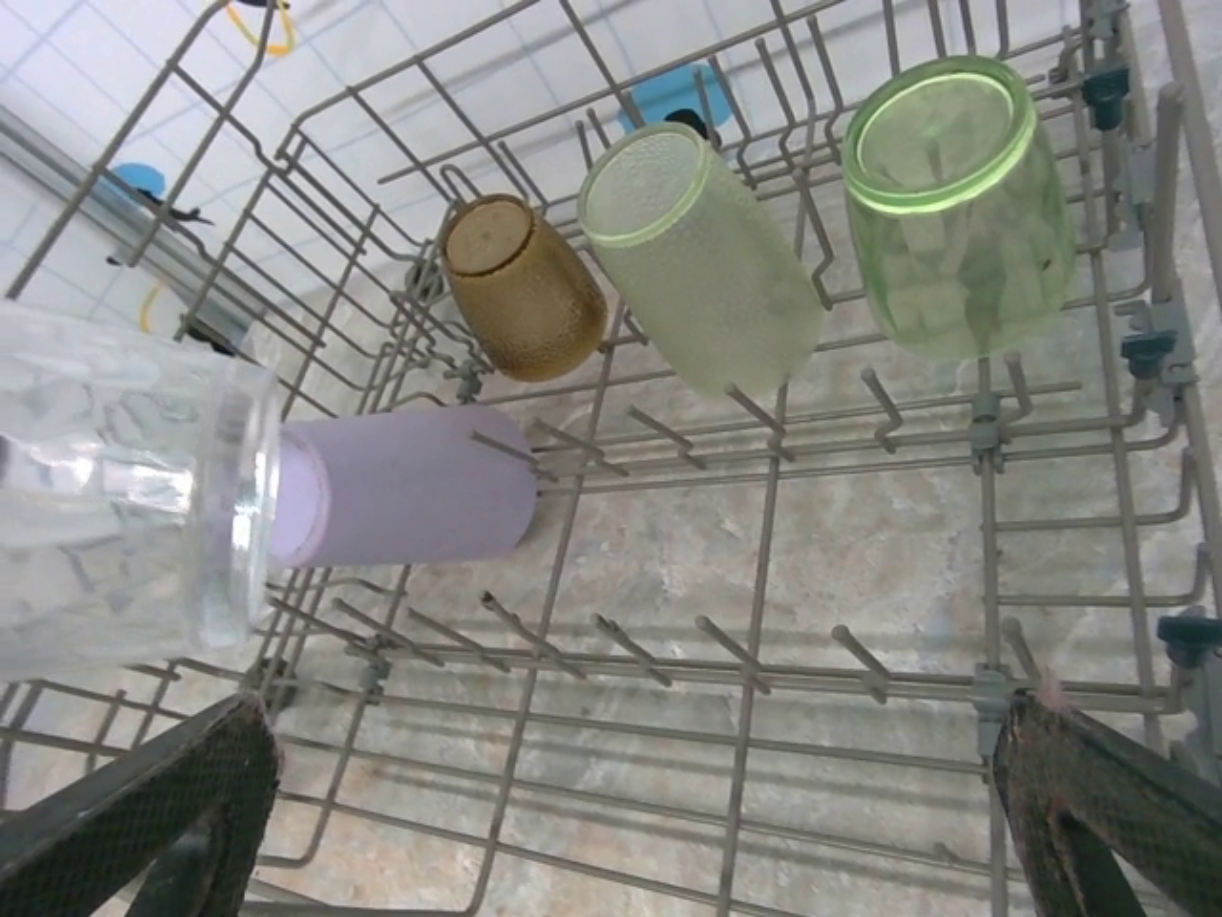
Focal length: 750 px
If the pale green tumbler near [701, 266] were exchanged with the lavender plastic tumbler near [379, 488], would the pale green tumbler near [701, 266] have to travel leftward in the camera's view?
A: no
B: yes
B
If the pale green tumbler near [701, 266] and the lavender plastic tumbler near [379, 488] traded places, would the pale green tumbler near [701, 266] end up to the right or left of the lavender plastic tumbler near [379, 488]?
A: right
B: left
B
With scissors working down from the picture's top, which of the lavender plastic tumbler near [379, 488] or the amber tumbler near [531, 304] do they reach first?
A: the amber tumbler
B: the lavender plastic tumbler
A
